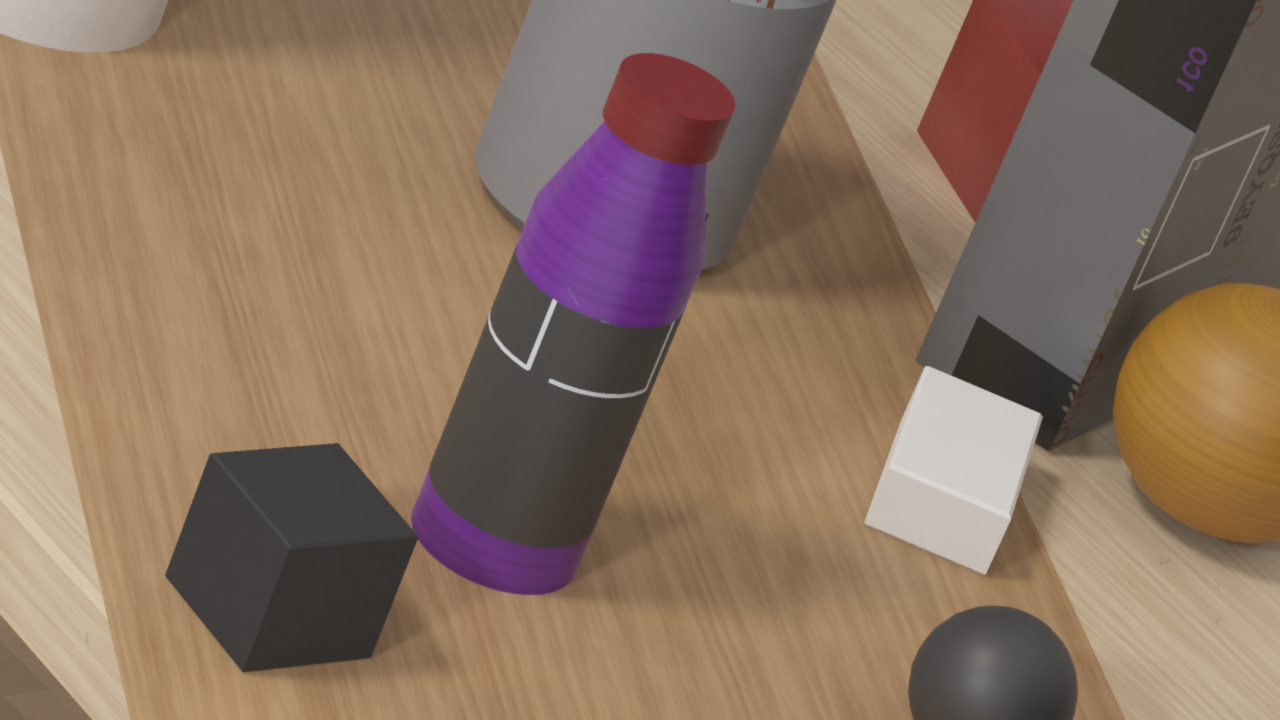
The cube at pixel (290, 556) to the bottle at pixel (576, 336), how far?
Answer: 0.10 meters.
Point (438, 467) to point (649, 655), how far?
Answer: 0.07 meters.
The block at pixel (954, 470) to point (58, 387), how far?
Answer: 0.25 meters.
Point (200, 523) to point (217, 610), how far?
Answer: 0.02 meters.
Point (559, 410) to point (1015, 16), how far?
Answer: 0.34 meters.
Point (58, 387) closer than 0.57 meters to the lens?
Answer: No.
What's the depth to the block at pixel (954, 470)?
Answer: 1.47 meters.
